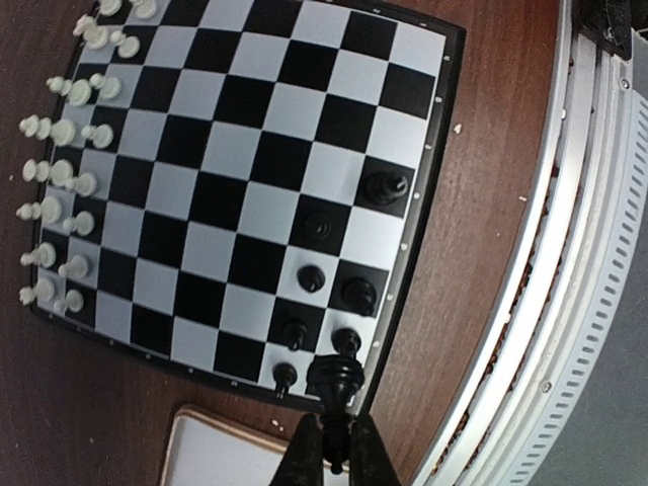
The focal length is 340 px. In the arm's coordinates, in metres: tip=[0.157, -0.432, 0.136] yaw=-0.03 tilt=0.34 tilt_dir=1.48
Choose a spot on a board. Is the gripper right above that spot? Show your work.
Board: pixel (255, 115)
Where the gripper would land: (336, 429)
Offset right in the image ≈ -0.047 m
Offset up in the image ≈ 0.126 m
Image right, in the arm's axes = (cos(yaw), sin(yaw)) = (cos(-0.03), sin(-0.03)) = (1.000, -0.030)
Image up, in the arm's axes = (-sin(yaw), cos(yaw)) = (0.030, 1.000)
Move = offset right · image right + offset up · image up = -0.047 · (1.000, -0.030) + 0.126 · (0.030, 1.000) = (-0.043, 0.127) m
New position = tip + move = (0.157, -0.432) + (-0.043, 0.127) = (0.114, -0.305) m
Length of the move = √((-0.043)² + 0.127²) = 0.134 m
Lined up (within 0.02 m)? 0.134 ≥ 0.02, so no
